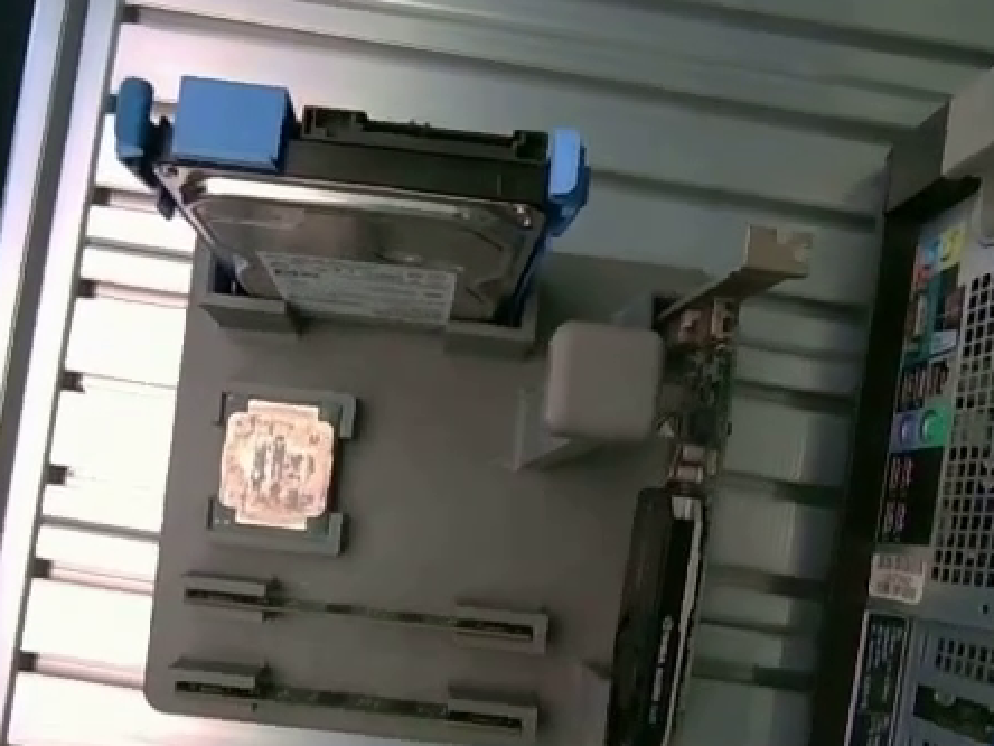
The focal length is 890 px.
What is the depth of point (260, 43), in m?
0.38
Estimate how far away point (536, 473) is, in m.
0.36
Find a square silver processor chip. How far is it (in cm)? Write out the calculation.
Position in the image: (280, 444)
Endpoints: (270, 528), (283, 403)
Size in the image = sqrt((283 - 270)^2 + (528 - 403)^2) = 126 px
Real size ≈ 5.0 cm
Distance = focal length * real size / size in the image = 890 * 5.0 / 126 = 35.3 cm
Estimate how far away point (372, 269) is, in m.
0.28
